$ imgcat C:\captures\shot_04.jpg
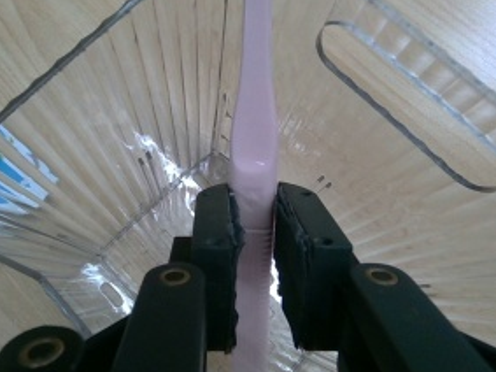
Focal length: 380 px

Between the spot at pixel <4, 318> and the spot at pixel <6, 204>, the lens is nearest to the spot at pixel <6, 204>.
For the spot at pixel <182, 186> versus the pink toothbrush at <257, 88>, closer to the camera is the pink toothbrush at <257, 88>.
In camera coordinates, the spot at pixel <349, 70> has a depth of 21.5 cm.
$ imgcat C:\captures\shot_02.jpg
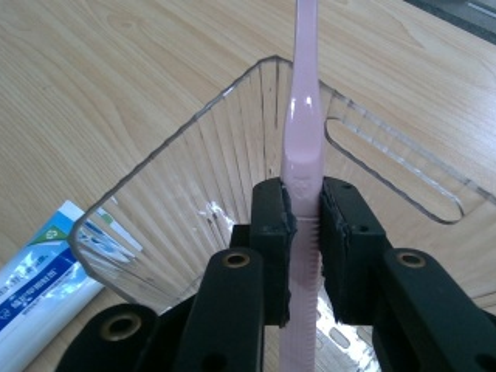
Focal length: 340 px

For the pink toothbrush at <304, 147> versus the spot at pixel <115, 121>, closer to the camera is the pink toothbrush at <304, 147>.
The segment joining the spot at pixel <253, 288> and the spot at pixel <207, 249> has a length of 11.7 cm.
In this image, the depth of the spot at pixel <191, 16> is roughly 31.4 cm.
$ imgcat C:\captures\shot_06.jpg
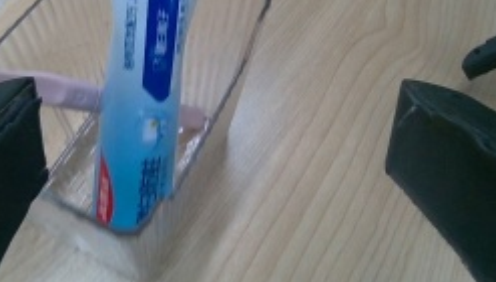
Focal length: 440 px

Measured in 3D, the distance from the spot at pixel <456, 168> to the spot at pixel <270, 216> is 15.8 cm.
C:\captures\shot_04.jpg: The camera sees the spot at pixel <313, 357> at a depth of 16.7 cm.
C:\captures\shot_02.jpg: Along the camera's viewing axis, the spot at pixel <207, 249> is 17.6 cm out.
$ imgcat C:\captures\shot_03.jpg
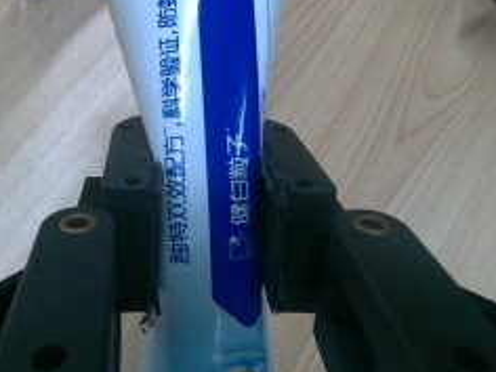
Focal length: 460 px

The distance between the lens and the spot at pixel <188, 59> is 8.6 cm.
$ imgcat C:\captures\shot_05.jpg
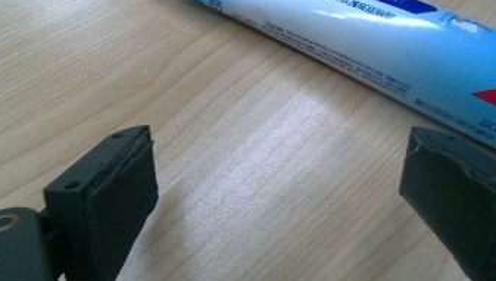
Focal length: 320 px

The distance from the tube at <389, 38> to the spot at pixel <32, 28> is 15.9 cm.
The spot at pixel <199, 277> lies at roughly 10.7 cm from the camera.
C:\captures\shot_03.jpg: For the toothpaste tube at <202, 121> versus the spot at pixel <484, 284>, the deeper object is the spot at pixel <484, 284>.
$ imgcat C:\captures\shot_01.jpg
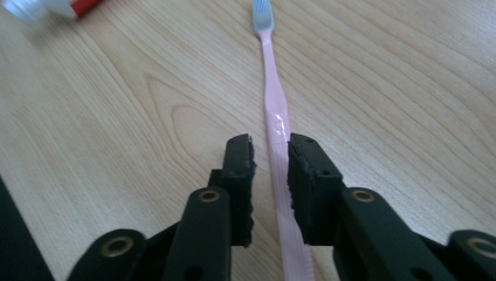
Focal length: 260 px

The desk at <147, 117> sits 14.9 cm from the camera.
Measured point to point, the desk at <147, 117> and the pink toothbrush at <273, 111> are 7.4 cm apart.
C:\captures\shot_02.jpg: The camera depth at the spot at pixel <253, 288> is 6.2 cm.
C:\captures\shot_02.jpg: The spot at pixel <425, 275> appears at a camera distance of 6.2 cm.
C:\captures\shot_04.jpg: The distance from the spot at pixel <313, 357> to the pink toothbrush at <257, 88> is 12.6 cm.
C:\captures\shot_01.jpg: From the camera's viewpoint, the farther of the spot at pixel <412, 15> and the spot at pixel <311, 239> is the spot at pixel <412, 15>.
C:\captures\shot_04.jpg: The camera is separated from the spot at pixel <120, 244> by 16.9 cm.
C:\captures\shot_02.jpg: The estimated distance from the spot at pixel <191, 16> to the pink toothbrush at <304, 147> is 27.5 cm.
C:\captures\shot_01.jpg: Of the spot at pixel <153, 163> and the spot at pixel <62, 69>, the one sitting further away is the spot at pixel <62, 69>.
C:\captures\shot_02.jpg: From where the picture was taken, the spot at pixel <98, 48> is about 29.8 cm away.
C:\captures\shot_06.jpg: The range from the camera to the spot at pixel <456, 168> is 8.7 cm.
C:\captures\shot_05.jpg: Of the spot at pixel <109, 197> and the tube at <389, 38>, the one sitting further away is the tube at <389, 38>.
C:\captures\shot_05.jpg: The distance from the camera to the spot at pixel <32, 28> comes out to 15.4 cm.
